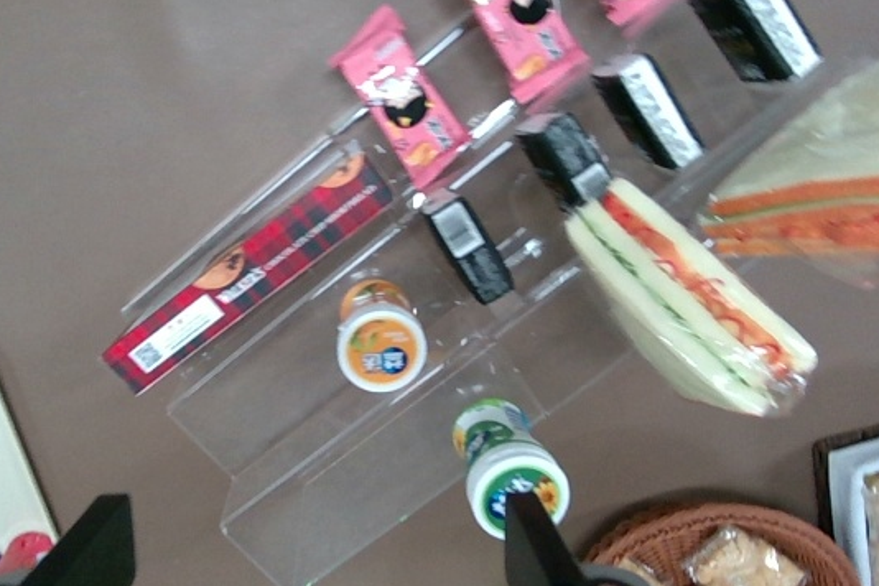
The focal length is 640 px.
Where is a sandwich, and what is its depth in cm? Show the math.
Position in the image: (721, 346)
Edges: (574, 208), (785, 407)
Apparent size = sqrt((785 - 574)**2 + (407 - 208)**2) = 290 px
True size ~ 15.5 cm
Distance = focal length * true size / apparent size = 640 * 15.5 / 290 = 34.2 cm
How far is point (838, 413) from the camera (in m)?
0.603
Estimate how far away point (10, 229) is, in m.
0.544
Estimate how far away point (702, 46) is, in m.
0.481
